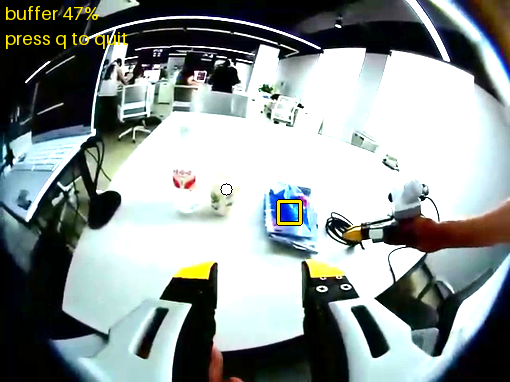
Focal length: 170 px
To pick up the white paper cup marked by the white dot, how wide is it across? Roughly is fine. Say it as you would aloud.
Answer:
Six centimetres
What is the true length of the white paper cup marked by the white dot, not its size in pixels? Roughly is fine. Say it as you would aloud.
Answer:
Nine centimetres
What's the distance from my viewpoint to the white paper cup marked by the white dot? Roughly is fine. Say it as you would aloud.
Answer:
Twenty-nine centimetres
